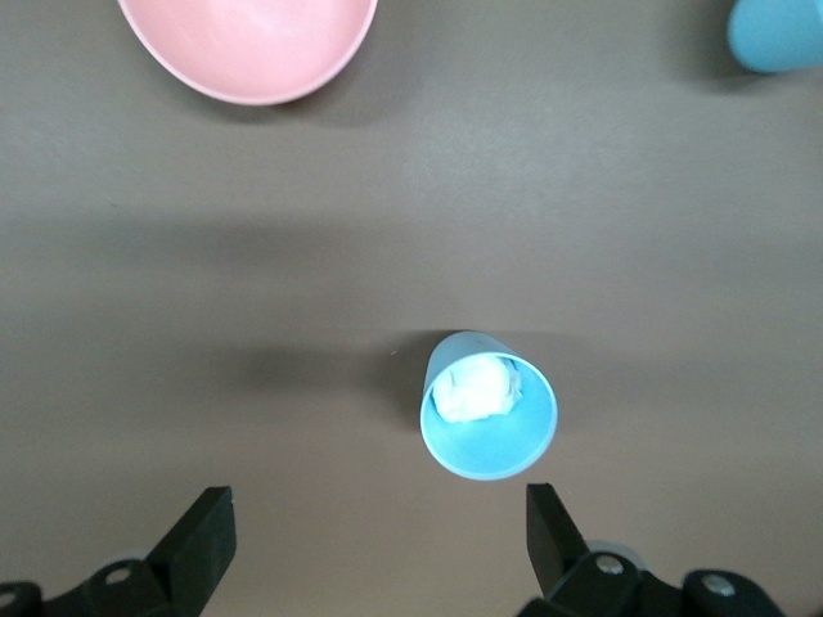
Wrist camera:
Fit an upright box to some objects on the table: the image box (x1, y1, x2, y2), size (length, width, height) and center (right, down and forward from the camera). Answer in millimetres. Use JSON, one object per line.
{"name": "light blue cup", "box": [421, 332, 558, 481], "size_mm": [74, 74, 73], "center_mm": [44, 56, 318]}

